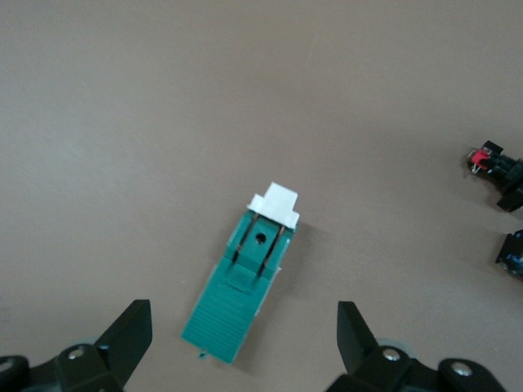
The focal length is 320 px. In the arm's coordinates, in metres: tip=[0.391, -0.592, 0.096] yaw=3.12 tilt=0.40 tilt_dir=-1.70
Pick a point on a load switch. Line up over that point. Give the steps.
Load switch: at (246, 302)
Where the gripper would land: (246, 313)
Error right in the picture: about 0.000 m
Error up in the picture: about 0.008 m
Picture right, in the arm's axes = (cos(yaw), sin(yaw)) = (cos(3.12), sin(3.12)) = (-1.000, 0.022)
Picture up, in the arm's axes = (-sin(yaw), cos(yaw)) = (-0.022, -1.000)
Move = error right * picture right + error up * picture up = 0.000 * (-1.000, 0.022) + 0.008 * (-0.022, -1.000) = (0.000, -0.008) m
New position = tip + move = (0.391, -0.592) + (0.000, -0.008) = (0.391, -0.600) m
Distance to move = sqrt(0.000^2 + (-0.008)^2) = 0.008 m
Lined up before the move (within 0.02 m)? 0.008 < 0.02, so yes
